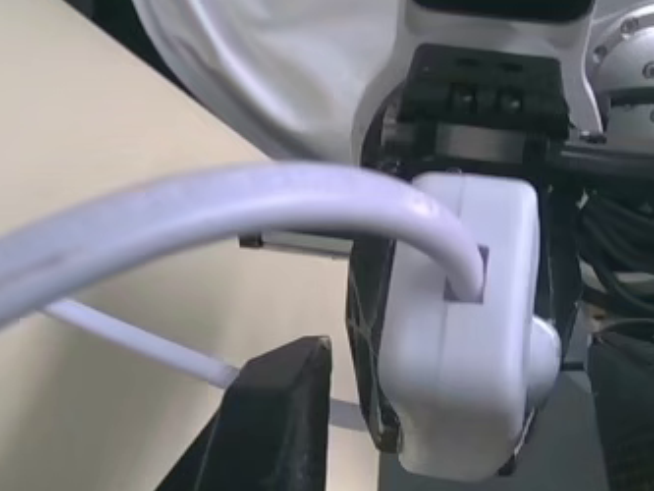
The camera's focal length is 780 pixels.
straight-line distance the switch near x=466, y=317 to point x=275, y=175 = 0.03 m
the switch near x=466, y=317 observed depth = 0.08 m
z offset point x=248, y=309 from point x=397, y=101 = 0.24 m
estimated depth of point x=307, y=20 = 0.70 m
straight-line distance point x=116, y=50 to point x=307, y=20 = 0.16 m
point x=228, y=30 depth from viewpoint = 0.73 m
